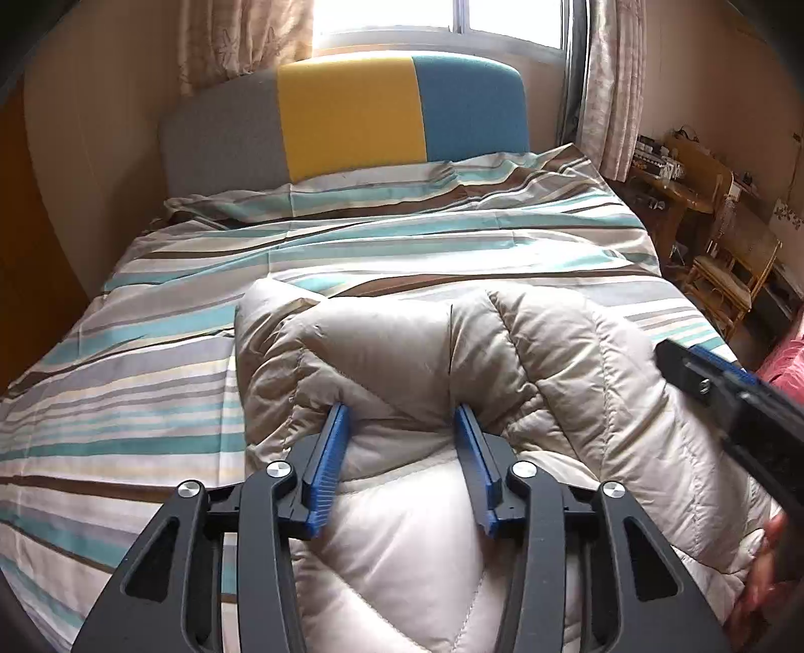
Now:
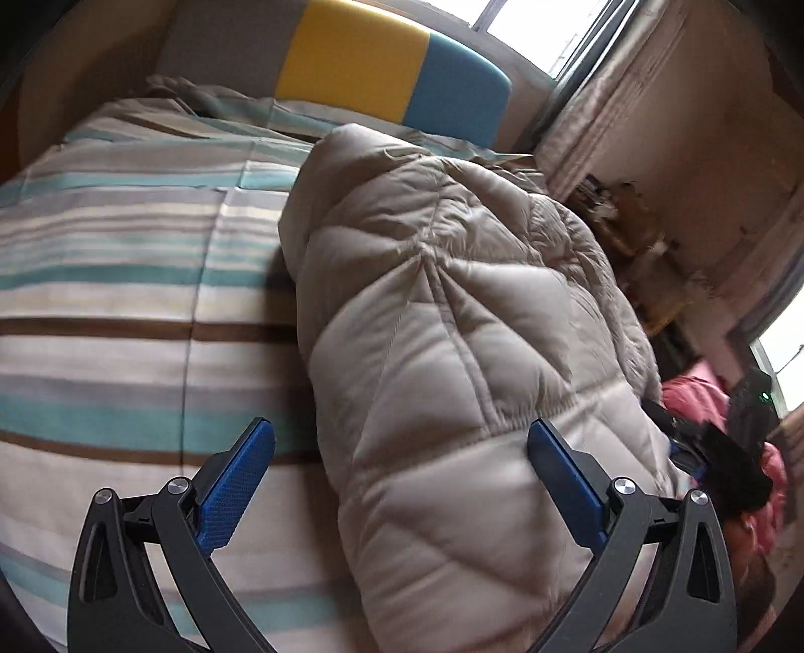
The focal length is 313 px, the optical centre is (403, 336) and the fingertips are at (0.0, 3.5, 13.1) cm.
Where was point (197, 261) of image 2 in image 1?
[216, 428]
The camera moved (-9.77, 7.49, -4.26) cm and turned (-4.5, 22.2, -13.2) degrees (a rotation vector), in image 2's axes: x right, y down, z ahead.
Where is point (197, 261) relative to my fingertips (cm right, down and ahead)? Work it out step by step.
Match in image 1: (216, 428)
Lens distortion: too large to triangulate
Depth ≈ 19.7 cm
Right of the camera ≈ -15.9 cm
Down from the camera ≈ -5.8 cm
From the fingertips = (right, down, depth) − fingertips = (-15.9, -5.8, 19.7) − (0.0, 3.5, 13.1) = (-15.9, -9.3, 6.6) cm
Would the fingertips close on that exact spot? no
